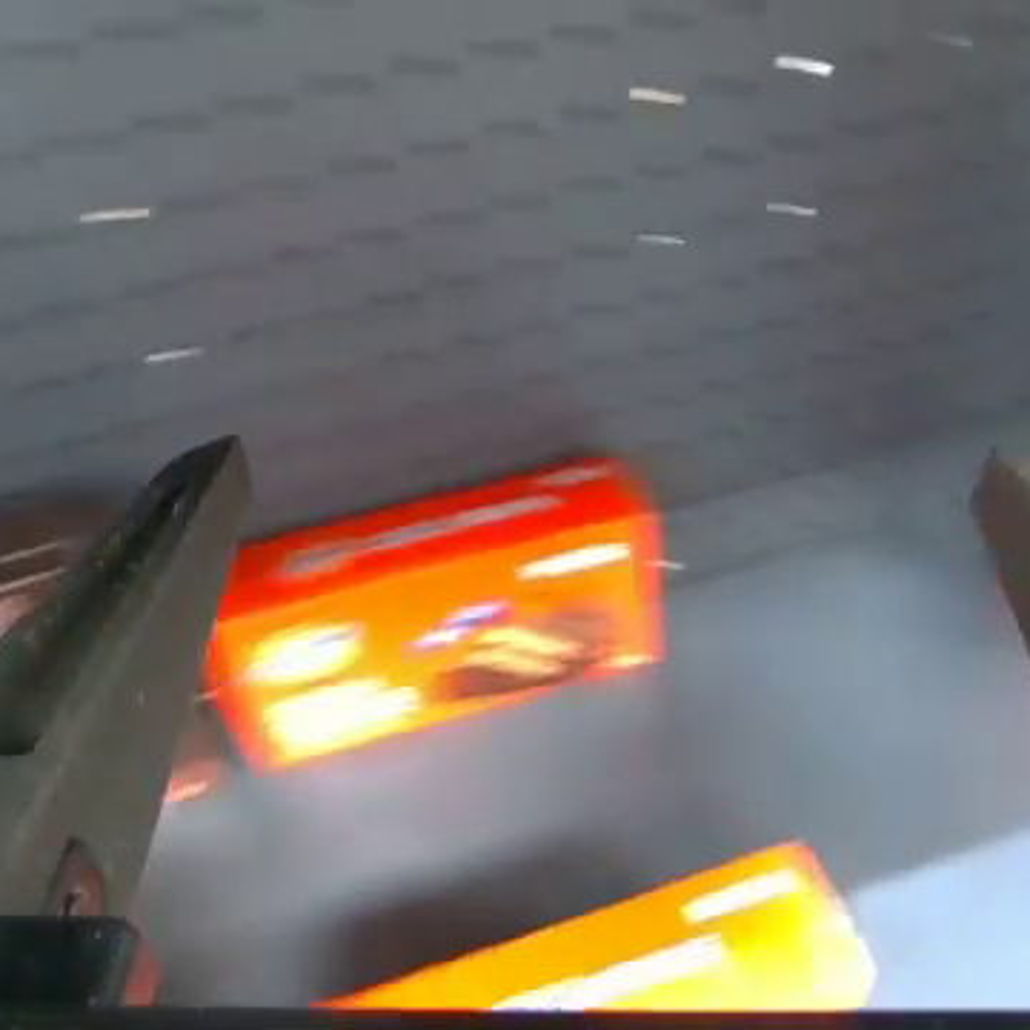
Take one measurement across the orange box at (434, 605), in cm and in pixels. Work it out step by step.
Real span ≈ 9.4 cm
Edges: (409, 505), (462, 713)
Span in the image = √((462 − 409)² + (713 − 505)²) = 215 px
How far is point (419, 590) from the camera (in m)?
0.361
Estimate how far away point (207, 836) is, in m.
0.381
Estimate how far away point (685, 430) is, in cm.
41.4
